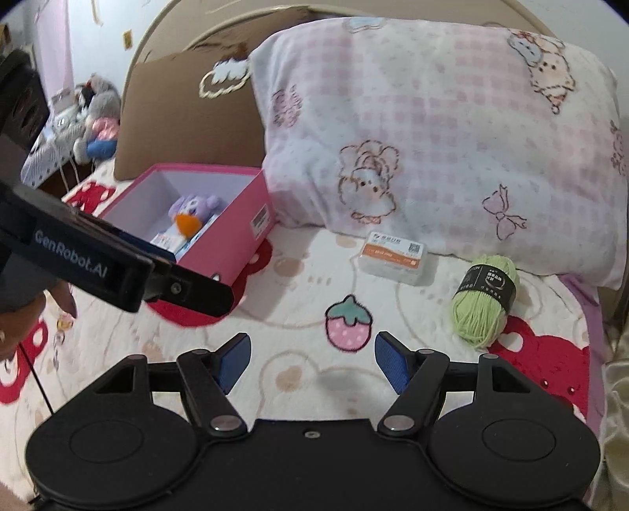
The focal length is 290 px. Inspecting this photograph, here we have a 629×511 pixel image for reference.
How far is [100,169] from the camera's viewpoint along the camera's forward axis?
0.80m

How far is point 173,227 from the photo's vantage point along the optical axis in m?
0.54

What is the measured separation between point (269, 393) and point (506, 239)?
0.37 metres

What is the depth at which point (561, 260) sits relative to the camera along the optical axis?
31.5 centimetres

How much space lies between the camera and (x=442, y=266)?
1.312 ft

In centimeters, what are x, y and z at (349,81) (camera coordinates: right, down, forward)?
(5.8, -29.6, 38.3)

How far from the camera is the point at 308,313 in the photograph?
0.38m

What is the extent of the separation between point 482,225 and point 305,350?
0.972 ft

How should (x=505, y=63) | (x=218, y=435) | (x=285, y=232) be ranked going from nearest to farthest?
(x=218, y=435)
(x=505, y=63)
(x=285, y=232)

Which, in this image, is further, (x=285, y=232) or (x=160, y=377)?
(x=285, y=232)

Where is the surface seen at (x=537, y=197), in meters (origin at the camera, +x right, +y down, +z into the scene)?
(0.311, -0.103, 0.307)

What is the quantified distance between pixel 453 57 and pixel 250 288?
0.46 metres

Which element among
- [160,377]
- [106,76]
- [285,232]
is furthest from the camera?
[106,76]

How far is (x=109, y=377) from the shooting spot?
67mm

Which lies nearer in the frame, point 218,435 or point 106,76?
point 218,435

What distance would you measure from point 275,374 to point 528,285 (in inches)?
15.02

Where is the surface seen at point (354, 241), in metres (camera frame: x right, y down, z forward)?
(0.067, -0.048, 0.454)

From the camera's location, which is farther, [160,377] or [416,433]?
[160,377]

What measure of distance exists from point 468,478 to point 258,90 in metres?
0.58

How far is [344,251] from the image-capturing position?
0.45m

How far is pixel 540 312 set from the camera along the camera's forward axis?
12.59 inches

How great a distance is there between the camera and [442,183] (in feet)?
1.22

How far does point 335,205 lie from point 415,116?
186 millimetres
